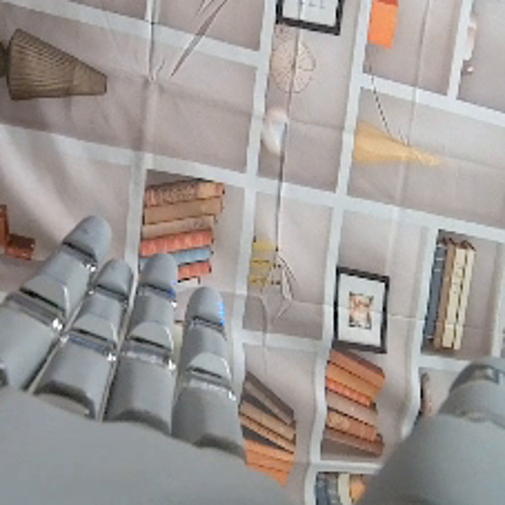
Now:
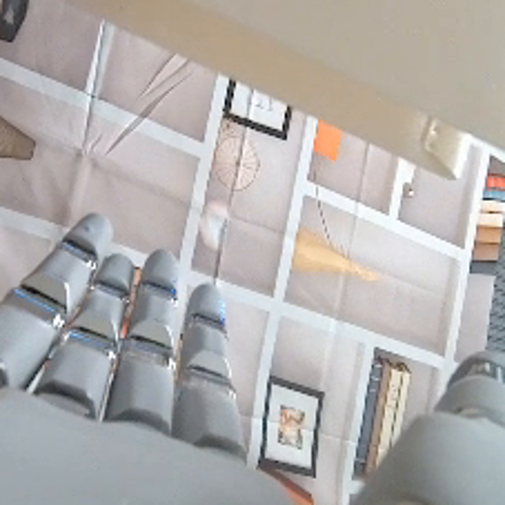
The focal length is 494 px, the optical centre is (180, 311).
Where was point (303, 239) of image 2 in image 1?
[362, 132]
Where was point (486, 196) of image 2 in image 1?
out of view
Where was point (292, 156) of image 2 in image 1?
[346, 51]
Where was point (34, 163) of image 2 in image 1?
[108, 97]
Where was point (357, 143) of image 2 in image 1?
[411, 27]
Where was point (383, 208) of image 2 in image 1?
[442, 89]
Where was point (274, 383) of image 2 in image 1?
[342, 273]
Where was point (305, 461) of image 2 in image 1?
[375, 340]
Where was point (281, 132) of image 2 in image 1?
[334, 27]
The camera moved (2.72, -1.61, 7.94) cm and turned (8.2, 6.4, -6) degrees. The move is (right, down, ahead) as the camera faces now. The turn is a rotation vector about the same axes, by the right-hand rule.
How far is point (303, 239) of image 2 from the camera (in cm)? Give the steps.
Same point in image 1: (362, 132)
Lens distortion: small, but non-square pixels can throw off triangulation
Depth ≈ 67.6 cm
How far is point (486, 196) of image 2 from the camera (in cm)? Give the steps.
Same point in image 1: out of view, so can't triangulate
Depth ≈ 78.3 cm
